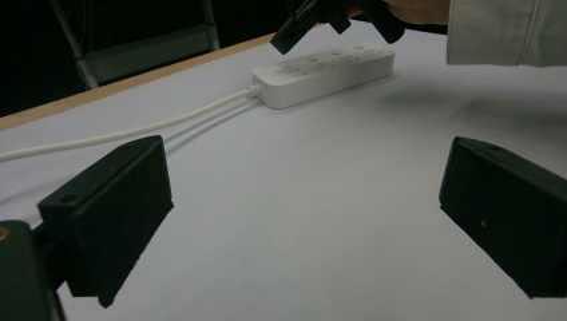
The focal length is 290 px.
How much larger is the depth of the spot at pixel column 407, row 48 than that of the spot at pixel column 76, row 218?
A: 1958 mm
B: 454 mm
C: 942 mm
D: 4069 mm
B: 454 mm
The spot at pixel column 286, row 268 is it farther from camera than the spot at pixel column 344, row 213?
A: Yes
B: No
B: No
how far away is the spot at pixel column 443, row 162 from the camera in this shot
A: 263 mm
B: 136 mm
A: 263 mm
